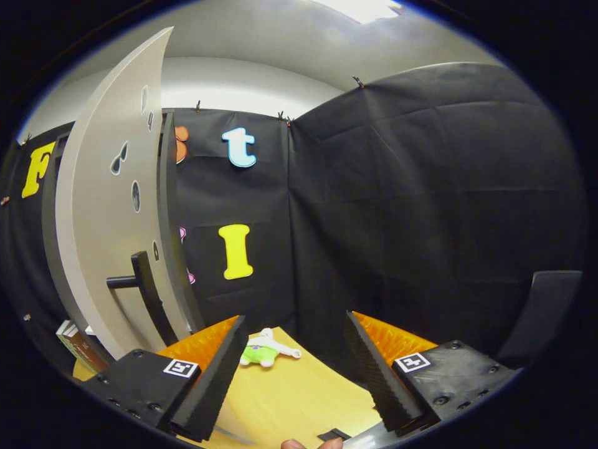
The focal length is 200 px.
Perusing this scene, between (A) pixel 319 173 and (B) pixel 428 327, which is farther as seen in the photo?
(A) pixel 319 173

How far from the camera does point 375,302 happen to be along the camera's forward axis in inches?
32.10

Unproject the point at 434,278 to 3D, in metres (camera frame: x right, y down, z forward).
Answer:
(0.462, 0.203, 0.561)

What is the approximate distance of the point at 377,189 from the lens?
0.758 meters

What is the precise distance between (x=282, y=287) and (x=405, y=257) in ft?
2.750

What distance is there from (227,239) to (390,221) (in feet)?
2.643

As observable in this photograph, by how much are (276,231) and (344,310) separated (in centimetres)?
67.1

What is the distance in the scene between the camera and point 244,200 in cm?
111.0

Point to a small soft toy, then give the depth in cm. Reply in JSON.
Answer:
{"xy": [265, 350], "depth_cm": 61.0}

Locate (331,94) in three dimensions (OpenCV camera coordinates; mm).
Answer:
(328, -1479, 1614)

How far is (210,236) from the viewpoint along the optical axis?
0.993 metres

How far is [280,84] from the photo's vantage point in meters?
1.307

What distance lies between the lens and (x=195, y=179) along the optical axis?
3.058ft

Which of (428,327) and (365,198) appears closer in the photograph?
(428,327)

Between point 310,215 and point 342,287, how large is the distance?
19.71 inches

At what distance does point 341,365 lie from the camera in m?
1.042

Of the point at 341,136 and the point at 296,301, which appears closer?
the point at 341,136

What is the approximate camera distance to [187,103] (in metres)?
0.886

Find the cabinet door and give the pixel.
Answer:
(103, 206)

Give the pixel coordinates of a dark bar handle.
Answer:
[141,280]
